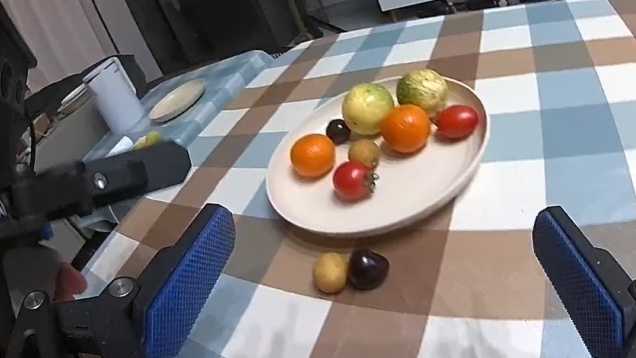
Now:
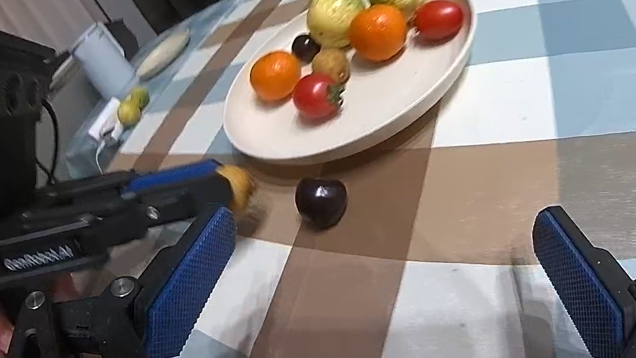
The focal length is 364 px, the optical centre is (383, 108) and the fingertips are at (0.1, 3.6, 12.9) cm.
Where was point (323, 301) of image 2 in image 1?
[360, 346]
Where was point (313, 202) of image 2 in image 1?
[360, 269]
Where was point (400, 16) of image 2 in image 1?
[425, 116]
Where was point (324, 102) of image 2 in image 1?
[360, 186]
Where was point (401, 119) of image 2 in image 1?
[427, 208]
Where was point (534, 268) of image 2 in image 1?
[529, 325]
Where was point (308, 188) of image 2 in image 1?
[358, 258]
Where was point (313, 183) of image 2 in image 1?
[359, 254]
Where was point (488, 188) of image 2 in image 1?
[494, 264]
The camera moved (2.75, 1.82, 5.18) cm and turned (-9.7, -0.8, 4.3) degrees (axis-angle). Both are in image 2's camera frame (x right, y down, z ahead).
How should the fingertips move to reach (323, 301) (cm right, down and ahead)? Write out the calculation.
In image 1: (360, 346)
Lens distortion: too large to triangulate
Estimated depth ≈ 15.5 cm
Right of the camera ≈ -2.9 cm
Down from the camera ≈ 9.2 cm
Offset = (right, down, depth) - fingertips = (-2.9, 9.2, 15.5) - (0.1, 3.6, 12.9) = (-3.0, 5.6, 2.6) cm
Between the fingers? no
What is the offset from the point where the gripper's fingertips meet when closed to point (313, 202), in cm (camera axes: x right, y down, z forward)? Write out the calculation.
In image 1: (360, 269)
Lens distortion: small
Corrected for the turn = (360, 269) rotated by (9.7, 0.8, -4.3) degrees = (375, 201)
Shift in x = 375 - 313 = 62 px
Pixels from centre = 375 - 383 = -8 px
Depth = (focal length * move right - pixels from centre * move ahead) / shift = (364 * 2.75 - (-8) * 5.18) / 62 = (1001 - (-41.44)) / 62 = 1042.44 / 62 = 16.8 cm
Right of the camera ≈ -3.4 cm
Down from the camera ≈ 4.5 cm
Offset = (right, down, depth) - fingertips = (-3.4, 4.5, 16.8) - (0.1, 3.6, 12.9) = (-3.5, 0.9, 3.9) cm
Between the fingers? no
